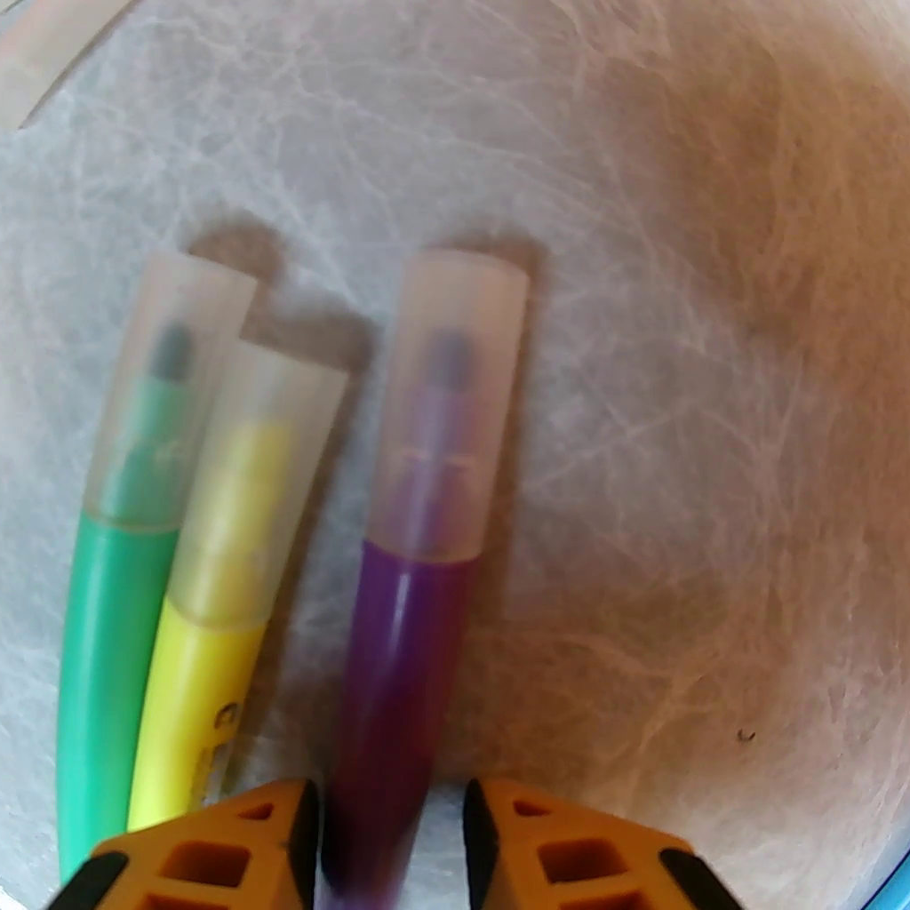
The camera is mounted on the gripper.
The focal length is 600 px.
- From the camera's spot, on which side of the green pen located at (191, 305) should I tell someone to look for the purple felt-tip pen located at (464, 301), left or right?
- right
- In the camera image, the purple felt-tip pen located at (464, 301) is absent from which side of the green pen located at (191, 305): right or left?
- left
